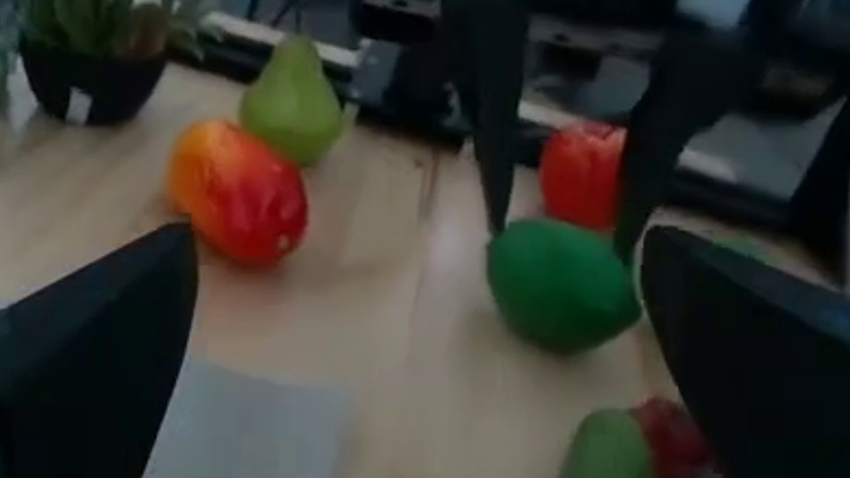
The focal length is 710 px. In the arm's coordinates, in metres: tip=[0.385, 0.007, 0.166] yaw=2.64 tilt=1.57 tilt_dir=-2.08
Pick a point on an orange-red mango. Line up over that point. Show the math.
Orange-red mango: at (240, 187)
Where the gripper would land: below the image
Offset right in the image ≈ -0.051 m
Offset up in the image ≈ 0.249 m
Image right, in the arm's axes = (cos(yaw), sin(yaw)) = (cos(2.64), sin(2.64)) = (-0.877, 0.481)
Image up, in the arm's axes = (-sin(yaw), cos(yaw)) = (-0.481, -0.877)
Move = offset right * image right + offset up * image up = -0.051 * (-0.877, 0.481) + 0.249 * (-0.481, -0.877) = (-0.075, -0.243) m
Target = tip + move = (0.385, 0.007) + (-0.075, -0.243) = (0.310, -0.236) m
Length of the move = sqrt((-0.075)^2 + (-0.243)^2) = 0.254 m
Lined up to begin with (within 0.02 m)? 0.254 >= 0.02, so no
